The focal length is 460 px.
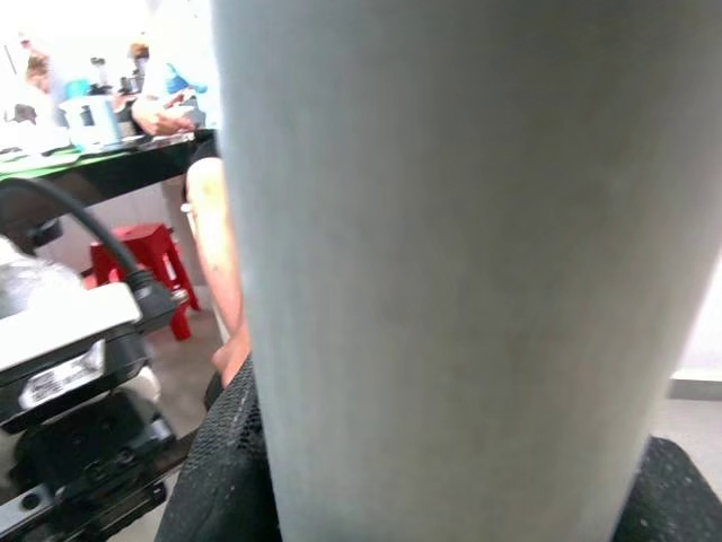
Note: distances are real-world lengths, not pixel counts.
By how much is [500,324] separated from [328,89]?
0.032 metres

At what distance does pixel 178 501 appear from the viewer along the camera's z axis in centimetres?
6.1

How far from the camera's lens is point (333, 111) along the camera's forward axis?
0.163 ft

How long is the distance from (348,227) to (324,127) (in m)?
0.011

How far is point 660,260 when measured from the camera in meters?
0.052

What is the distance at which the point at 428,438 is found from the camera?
58 mm

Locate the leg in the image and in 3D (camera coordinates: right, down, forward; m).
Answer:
(452, 260), at (0.011, -0.001, 0.051)

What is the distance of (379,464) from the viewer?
60 millimetres

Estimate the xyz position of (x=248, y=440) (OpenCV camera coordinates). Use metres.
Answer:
(-0.016, 0.025, 0.066)

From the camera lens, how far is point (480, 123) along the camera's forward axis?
0.048m

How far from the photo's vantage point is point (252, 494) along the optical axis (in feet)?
0.205

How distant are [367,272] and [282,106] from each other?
0.069 feet

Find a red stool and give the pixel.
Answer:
(144,260)

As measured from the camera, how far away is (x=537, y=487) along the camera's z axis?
6.0 cm

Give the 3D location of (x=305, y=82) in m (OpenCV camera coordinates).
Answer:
(-0.006, -0.020, 0.050)
